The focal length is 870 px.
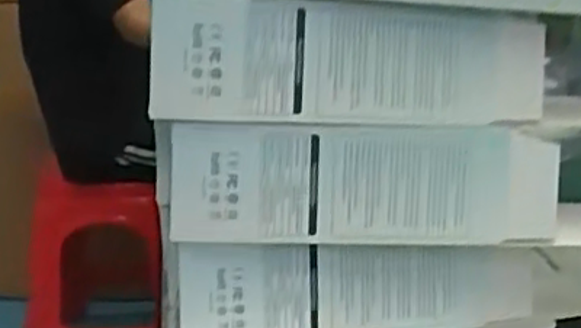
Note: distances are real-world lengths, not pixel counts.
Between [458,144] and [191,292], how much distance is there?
15.2cm

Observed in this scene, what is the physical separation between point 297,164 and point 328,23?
0.068 meters

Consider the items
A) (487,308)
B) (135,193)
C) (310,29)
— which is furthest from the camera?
(135,193)

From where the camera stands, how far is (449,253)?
44.5 cm

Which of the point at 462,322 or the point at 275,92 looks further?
the point at 462,322

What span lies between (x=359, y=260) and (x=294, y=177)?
5.6cm

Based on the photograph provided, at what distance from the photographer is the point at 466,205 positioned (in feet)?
1.415

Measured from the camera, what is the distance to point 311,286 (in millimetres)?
439

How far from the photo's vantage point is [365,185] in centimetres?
42.6

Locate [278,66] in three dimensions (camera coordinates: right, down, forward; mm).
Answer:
(-6, -45, 398)

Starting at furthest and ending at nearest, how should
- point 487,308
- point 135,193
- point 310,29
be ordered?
point 135,193
point 487,308
point 310,29

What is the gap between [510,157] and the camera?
1.399 feet

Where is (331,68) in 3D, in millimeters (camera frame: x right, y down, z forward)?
(19, -44, 405)

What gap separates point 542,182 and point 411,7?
107mm

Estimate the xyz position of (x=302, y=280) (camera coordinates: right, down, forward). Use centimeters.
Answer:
(0.6, 5.9, 43.8)

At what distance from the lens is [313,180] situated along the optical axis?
0.427 m

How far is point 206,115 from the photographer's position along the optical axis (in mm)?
414

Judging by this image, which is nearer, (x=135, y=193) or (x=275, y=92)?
(x=275, y=92)

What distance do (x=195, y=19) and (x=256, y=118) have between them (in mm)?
54

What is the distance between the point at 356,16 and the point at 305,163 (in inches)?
2.94

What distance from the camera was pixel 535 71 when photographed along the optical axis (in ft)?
1.393

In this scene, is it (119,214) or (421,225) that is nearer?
(421,225)

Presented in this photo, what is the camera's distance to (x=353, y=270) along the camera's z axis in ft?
1.447
